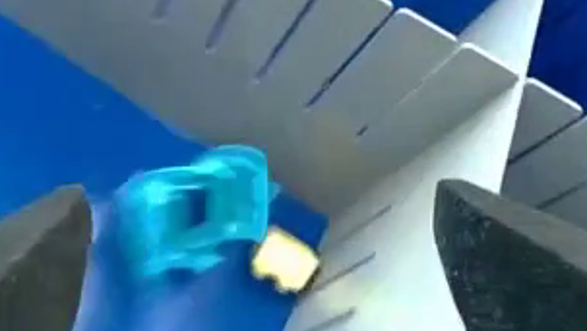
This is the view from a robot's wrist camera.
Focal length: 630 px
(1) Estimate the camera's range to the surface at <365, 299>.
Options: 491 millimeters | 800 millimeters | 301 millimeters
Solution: 301 millimeters
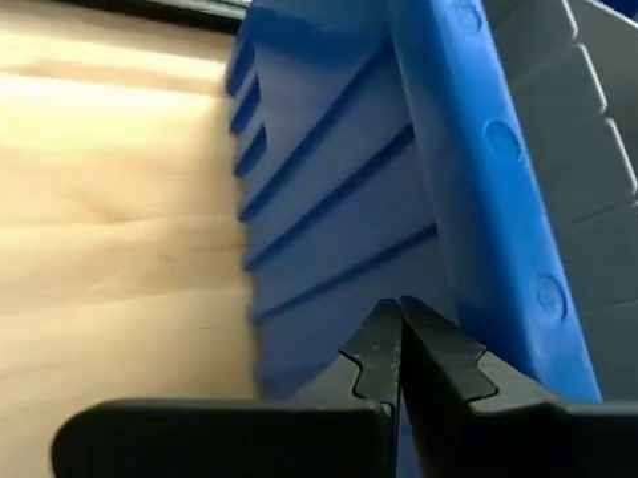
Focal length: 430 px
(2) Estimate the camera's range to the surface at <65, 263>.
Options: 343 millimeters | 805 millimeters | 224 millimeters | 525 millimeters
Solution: 224 millimeters
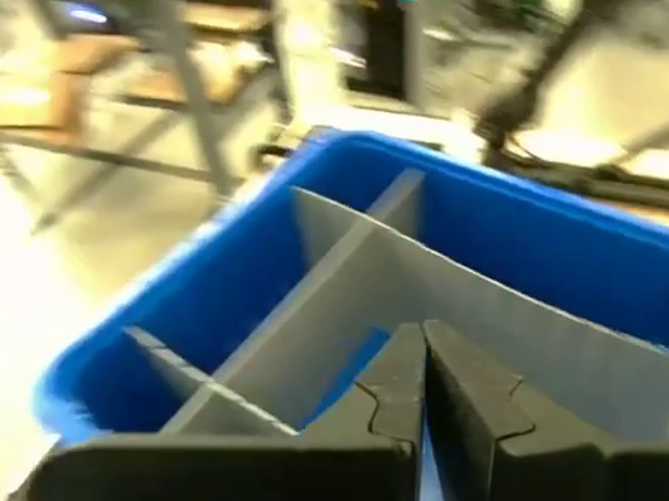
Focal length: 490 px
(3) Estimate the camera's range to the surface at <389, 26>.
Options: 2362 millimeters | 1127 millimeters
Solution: 2362 millimeters
